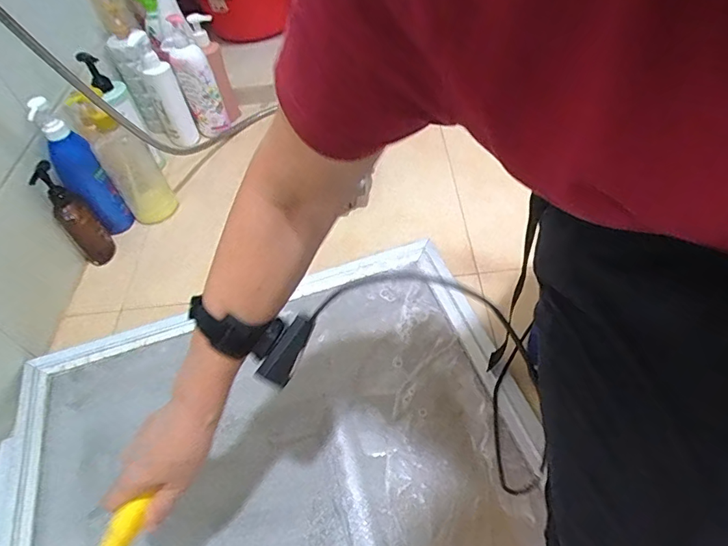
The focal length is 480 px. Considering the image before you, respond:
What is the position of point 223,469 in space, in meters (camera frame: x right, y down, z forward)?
(-0.171, 0.240, 0.591)

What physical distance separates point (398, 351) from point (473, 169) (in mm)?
392

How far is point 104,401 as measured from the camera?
66.1 cm

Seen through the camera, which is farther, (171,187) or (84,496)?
(171,187)

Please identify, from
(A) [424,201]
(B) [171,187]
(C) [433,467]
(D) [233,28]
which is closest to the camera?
(C) [433,467]

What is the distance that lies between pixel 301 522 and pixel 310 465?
6.4 cm

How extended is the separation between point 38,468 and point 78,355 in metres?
0.162

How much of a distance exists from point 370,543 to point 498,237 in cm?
50.6

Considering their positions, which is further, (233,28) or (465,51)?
(233,28)

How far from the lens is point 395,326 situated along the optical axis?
2.340 ft

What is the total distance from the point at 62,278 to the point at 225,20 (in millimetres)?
709

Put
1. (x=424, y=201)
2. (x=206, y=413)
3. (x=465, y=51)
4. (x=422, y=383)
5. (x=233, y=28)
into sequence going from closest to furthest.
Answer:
(x=465, y=51) < (x=206, y=413) < (x=422, y=383) < (x=424, y=201) < (x=233, y=28)

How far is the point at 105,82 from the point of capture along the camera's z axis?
0.869 meters

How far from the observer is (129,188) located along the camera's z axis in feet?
2.816

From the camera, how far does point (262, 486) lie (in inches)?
23.07

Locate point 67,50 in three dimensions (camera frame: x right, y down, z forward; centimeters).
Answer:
(-61.7, -46.3, 100.6)

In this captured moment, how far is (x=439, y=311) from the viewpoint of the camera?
72.1cm

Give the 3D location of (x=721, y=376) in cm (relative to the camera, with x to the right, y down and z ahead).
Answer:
(22.8, 6.6, 30.8)

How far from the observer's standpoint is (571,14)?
7.12 inches

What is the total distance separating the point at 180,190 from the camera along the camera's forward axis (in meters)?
0.964

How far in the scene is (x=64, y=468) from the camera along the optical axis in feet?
1.974

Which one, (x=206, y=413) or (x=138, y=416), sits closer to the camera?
(x=206, y=413)

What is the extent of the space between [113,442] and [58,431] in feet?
0.227
